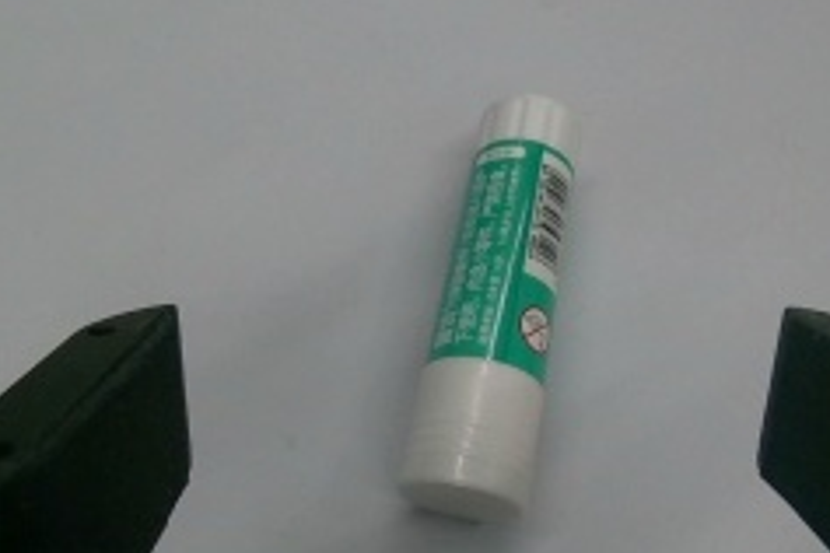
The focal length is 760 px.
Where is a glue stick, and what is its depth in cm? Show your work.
Pixel: (481, 386)
Opposite edges: (443, 296), (550, 317)
Size in pixels = √((550 - 443)² + (317 - 296)²) = 109 px
Actual size ≈ 2.2 cm
Depth = focal length × actual size / size in pixels = 760 × 2.2 / 109 = 15.3 cm
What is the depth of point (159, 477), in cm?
9.2
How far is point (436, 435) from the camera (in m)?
0.145
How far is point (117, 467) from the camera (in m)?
0.082
